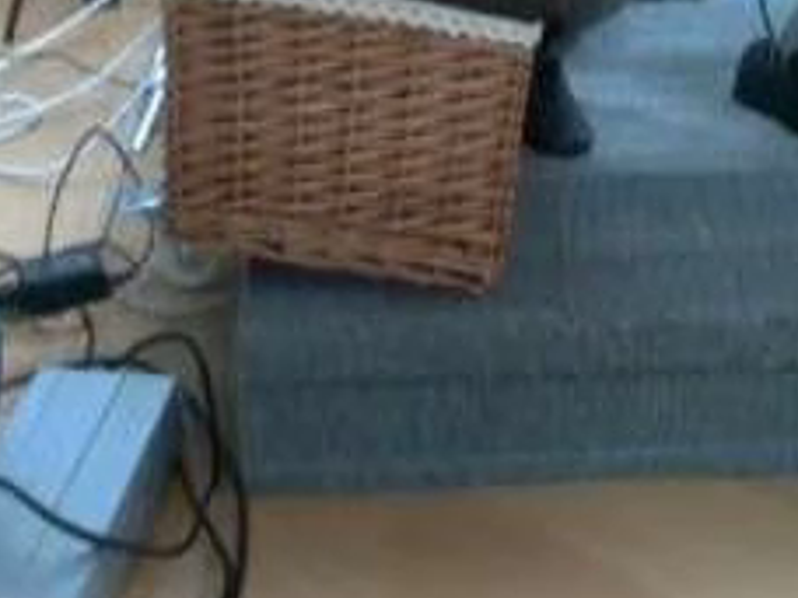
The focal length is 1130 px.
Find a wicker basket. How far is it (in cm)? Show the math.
Pixel: (344, 124)
Edges: (170, 105), (516, 156)
Apparent size = sqrt((516 - 170)**2 + (156 - 105)**2) = 350 px
True size ~ 28.0 cm
Distance = focal length * true size / apparent size = 1130 * 28.0 / 350 = 90.4 cm
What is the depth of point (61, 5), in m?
1.988
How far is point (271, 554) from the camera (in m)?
0.893
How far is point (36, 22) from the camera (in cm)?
190.1
